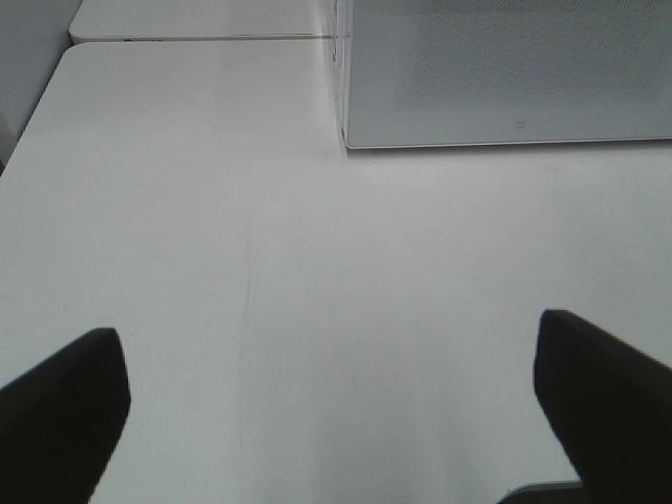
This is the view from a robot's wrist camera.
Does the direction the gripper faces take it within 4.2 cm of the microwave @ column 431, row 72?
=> no
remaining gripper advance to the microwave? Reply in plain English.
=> 37.6 cm from the fingertips.
